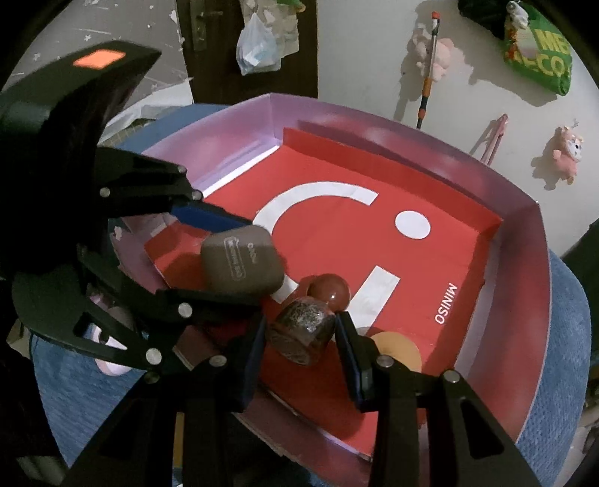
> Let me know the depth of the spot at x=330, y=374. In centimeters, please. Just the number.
12.1
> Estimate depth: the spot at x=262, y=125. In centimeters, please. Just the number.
25.4
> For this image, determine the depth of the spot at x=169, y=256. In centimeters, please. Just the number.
17.3
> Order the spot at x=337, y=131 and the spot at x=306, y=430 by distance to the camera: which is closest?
spot at x=306, y=430
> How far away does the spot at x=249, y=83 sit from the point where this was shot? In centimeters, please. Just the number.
81.2
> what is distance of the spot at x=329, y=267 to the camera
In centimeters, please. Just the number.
16.4
